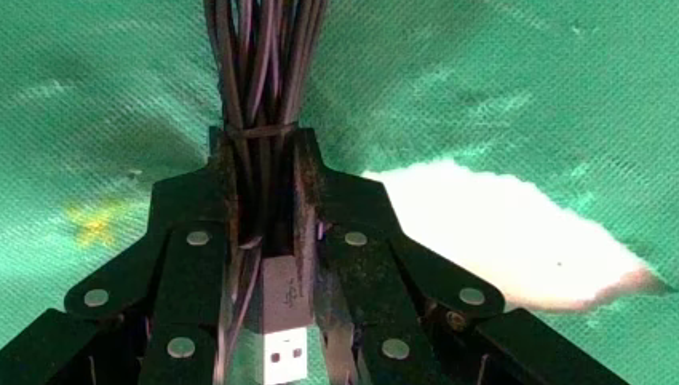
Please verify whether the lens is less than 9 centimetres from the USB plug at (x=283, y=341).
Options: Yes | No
No
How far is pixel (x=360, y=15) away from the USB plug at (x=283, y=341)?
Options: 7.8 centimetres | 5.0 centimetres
7.8 centimetres
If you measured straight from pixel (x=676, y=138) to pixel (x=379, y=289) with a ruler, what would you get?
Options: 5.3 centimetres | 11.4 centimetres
11.4 centimetres
